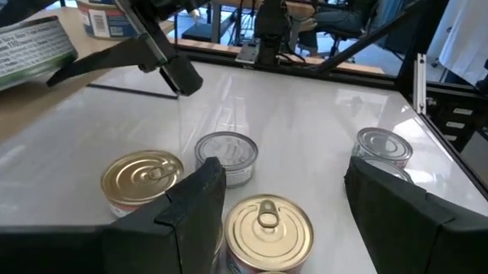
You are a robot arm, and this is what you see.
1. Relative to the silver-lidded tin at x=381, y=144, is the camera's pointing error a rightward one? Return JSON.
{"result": "no"}
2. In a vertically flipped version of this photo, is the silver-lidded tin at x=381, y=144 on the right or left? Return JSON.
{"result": "right"}
